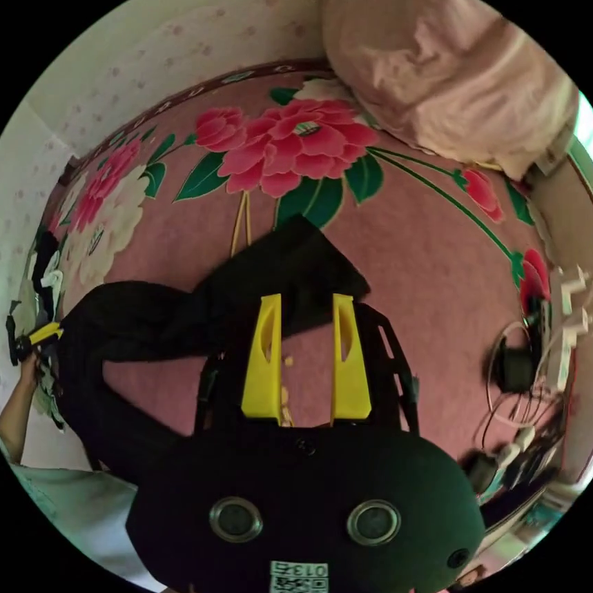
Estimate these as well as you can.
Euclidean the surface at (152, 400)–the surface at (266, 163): 0.688 m
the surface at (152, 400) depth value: 0.354 m
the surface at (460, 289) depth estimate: 0.322 m
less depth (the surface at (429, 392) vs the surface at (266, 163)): the surface at (429, 392)
